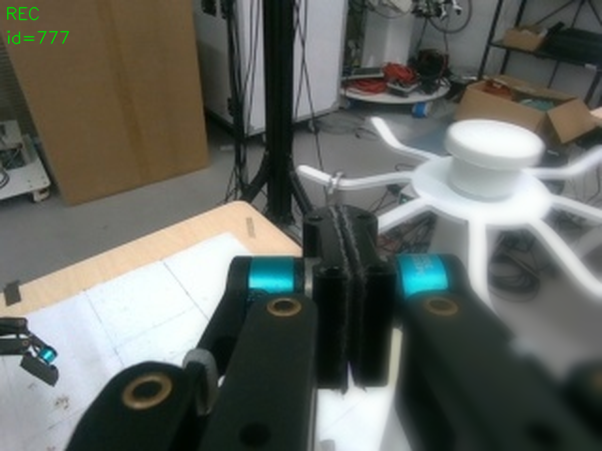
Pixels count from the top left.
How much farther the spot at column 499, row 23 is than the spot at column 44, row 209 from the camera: 1.17 m.
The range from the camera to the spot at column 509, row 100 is 2.43 m.
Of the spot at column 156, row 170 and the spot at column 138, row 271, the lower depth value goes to the spot at column 138, row 271.
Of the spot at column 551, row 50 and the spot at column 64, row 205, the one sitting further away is the spot at column 551, row 50.
